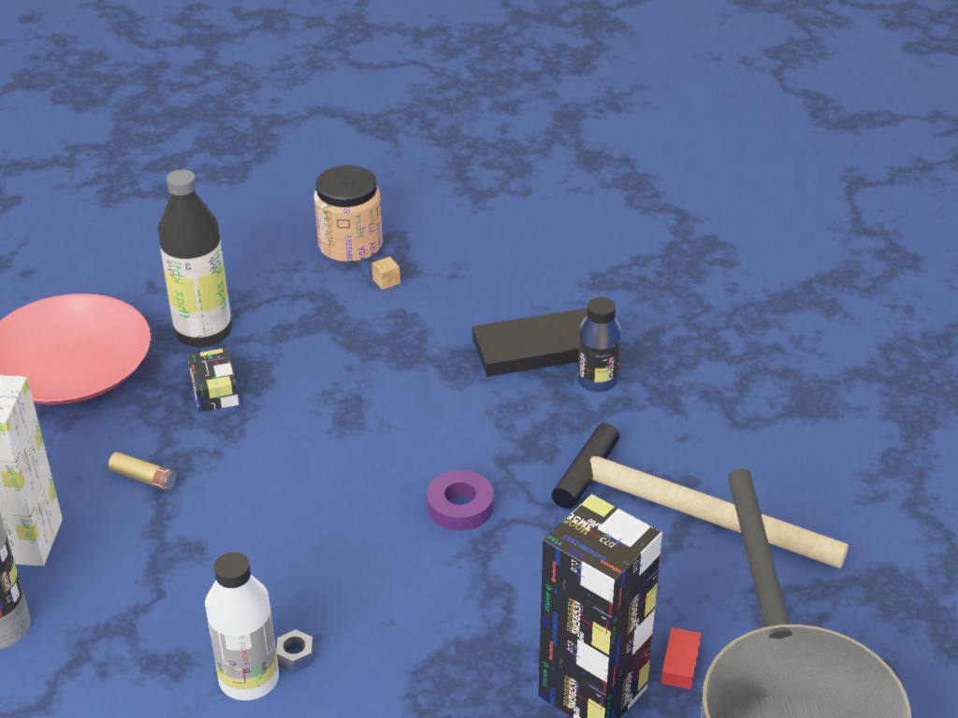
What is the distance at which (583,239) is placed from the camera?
198.0 centimetres

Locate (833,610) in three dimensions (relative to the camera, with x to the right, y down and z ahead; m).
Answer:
(0.336, 0.239, 1.522)

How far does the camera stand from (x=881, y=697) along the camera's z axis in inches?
53.86

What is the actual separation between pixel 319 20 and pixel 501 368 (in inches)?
33.95

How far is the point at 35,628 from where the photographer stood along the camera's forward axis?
1.51 metres

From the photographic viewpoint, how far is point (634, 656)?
1.39 metres

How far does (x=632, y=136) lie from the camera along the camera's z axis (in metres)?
2.16

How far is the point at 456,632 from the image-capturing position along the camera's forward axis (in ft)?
4.93

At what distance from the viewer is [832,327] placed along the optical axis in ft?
6.06

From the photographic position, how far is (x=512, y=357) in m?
1.78

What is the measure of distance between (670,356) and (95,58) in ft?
3.37

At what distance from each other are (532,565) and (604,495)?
123 mm

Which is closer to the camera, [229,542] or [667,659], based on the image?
[667,659]

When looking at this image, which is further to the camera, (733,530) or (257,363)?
(257,363)

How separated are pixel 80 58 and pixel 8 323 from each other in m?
0.66

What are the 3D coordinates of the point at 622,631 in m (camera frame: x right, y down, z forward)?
(0.120, 0.228, 1.341)

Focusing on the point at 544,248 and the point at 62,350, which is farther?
the point at 544,248
